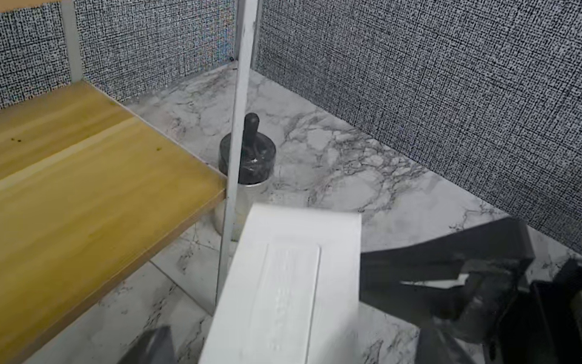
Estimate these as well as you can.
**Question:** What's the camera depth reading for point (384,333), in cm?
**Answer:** 44.3cm

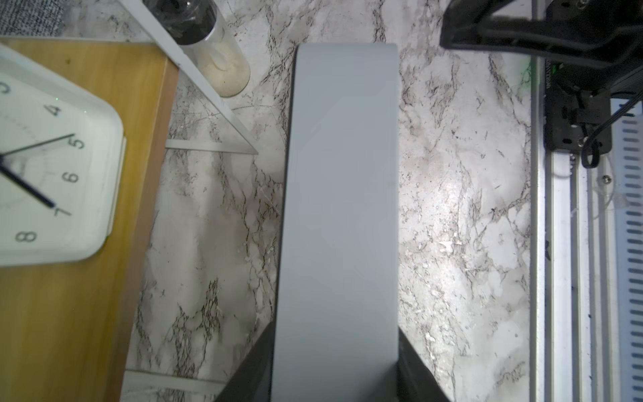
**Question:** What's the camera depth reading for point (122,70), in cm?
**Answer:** 14.4cm

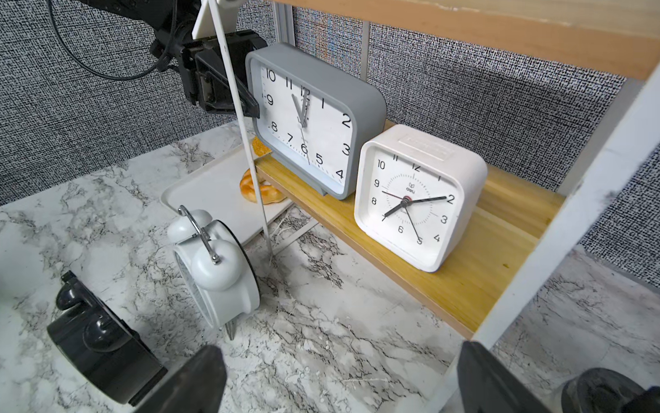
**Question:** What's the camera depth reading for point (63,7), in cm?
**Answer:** 54.3cm

